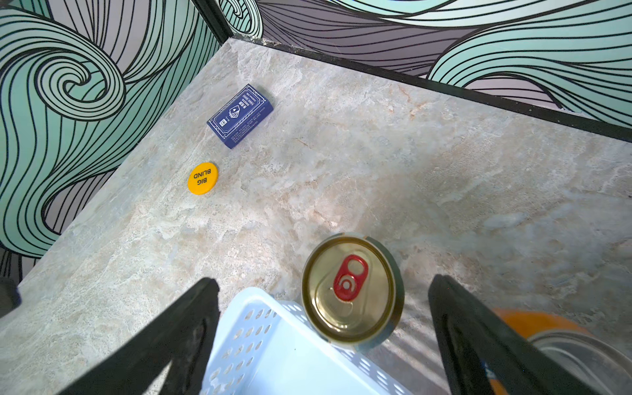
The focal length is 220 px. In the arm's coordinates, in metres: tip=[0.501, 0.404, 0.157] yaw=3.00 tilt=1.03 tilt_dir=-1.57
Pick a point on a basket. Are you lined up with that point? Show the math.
Basket: pixel (270, 356)
Where the gripper would land, going straight down: (353, 333)
Gap right in the picture ≈ -0.082 m
Gap up in the picture ≈ -0.019 m
Picture right, in the arm's axes = (cos(yaw), sin(yaw)) = (cos(3.00), sin(3.00)) = (-0.990, 0.141)
Picture up, in the arm's axes = (-sin(yaw), cos(yaw)) = (-0.141, -0.990)
Move = gap right × picture right + gap up × picture up = -0.082 × (-0.990, 0.141) + (-0.019) × (-0.141, -0.990) = (0.084, 0.007) m
Target = tip + move = (0.501, 0.404) + (0.084, 0.007) = (0.585, 0.411) m
Distance to move = √(0.084² + 0.007²) = 0.084 m
Lined up (within 0.02 m)? 0.084 ≥ 0.02, so no
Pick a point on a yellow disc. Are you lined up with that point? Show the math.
Yellow disc: pixel (203, 177)
Where the gripper would land, going straight down: (353, 333)
Gap right in the picture ≈ -0.218 m
Gap up in the picture ≈ 0.194 m
Picture right, in the arm's axes = (cos(yaw), sin(yaw)) = (cos(3.00), sin(3.00)) = (-0.990, 0.141)
Picture up, in the arm's axes = (-sin(yaw), cos(yaw)) = (-0.141, -0.990)
Move = gap right × picture right + gap up × picture up = -0.218 × (-0.990, 0.141) + 0.194 × (-0.141, -0.990) = (0.188, -0.223) m
Target = tip + move = (0.501, 0.404) + (0.188, -0.223) = (0.689, 0.181) m
Distance to move = √(0.188² + (-0.223)²) = 0.292 m
Lined up (within 0.02 m)? 0.292 ≥ 0.02, so no
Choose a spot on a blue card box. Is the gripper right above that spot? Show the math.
Blue card box: pixel (239, 116)
Where the gripper would land, going straight down: (353, 333)
Gap right in the picture ≈ -0.160 m
Gap up in the picture ≈ 0.280 m
Picture right, in the arm's axes = (cos(yaw), sin(yaw)) = (cos(3.00), sin(3.00)) = (-0.990, 0.141)
Picture up, in the arm's axes = (-sin(yaw), cos(yaw)) = (-0.141, -0.990)
Move = gap right × picture right + gap up × picture up = -0.160 × (-0.990, 0.141) + 0.280 × (-0.141, -0.990) = (0.119, -0.300) m
Target = tip + move = (0.501, 0.404) + (0.119, -0.300) = (0.620, 0.104) m
Distance to move = √(0.119² + (-0.300)²) = 0.323 m
Lined up (within 0.02 m)? 0.323 ≥ 0.02, so no
